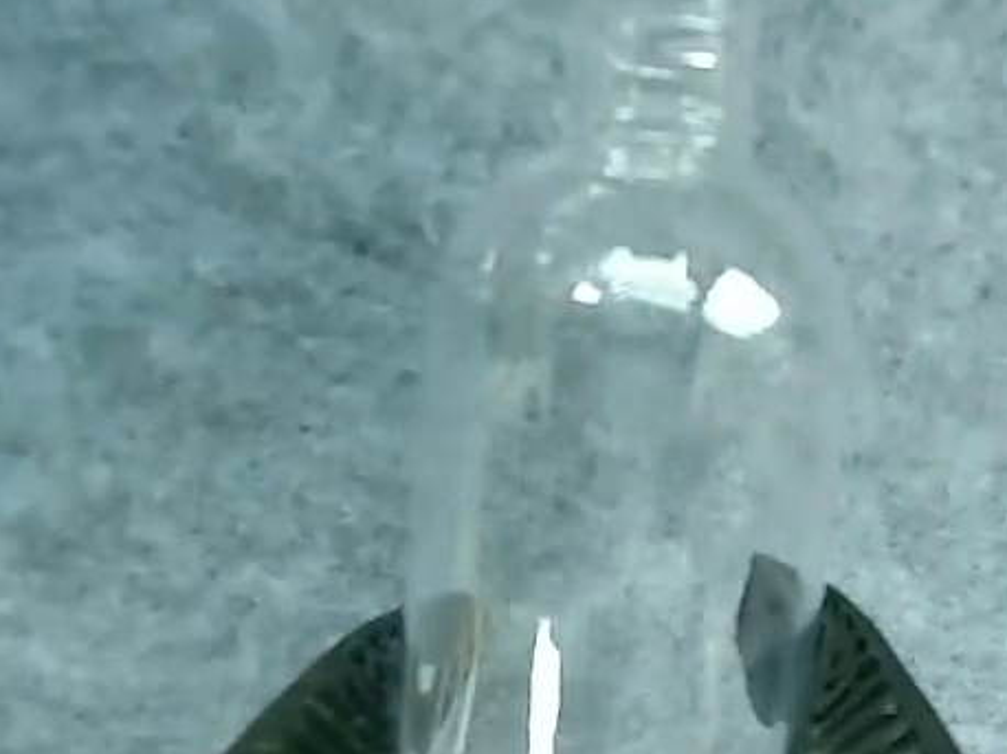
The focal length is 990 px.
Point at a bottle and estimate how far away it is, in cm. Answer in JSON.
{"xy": [627, 449], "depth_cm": 11.3}
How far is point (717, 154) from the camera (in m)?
0.11
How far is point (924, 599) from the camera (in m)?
0.14
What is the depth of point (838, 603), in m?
0.12
